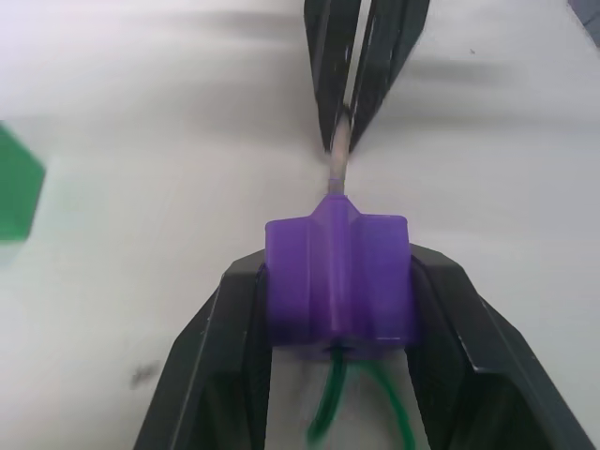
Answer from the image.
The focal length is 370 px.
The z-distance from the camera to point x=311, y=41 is 10.9 cm.
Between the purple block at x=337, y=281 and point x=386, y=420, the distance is 3.7 cm.
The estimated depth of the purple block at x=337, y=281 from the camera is 7.2 cm.
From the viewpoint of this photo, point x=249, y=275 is 7.4 cm away.
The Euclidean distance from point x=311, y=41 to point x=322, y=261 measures 7.0 cm.
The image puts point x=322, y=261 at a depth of 7.5 cm.
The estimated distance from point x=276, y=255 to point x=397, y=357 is 3.9 cm.
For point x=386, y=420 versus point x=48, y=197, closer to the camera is point x=386, y=420.
